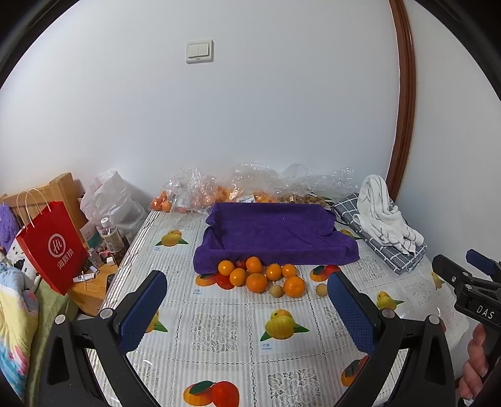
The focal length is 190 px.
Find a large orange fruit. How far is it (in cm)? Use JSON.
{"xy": [256, 281], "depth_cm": 35.1}
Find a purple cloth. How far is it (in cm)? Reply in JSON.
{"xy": [296, 234], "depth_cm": 50.8}
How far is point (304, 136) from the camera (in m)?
0.605
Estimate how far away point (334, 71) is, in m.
0.466
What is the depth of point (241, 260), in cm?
40.6
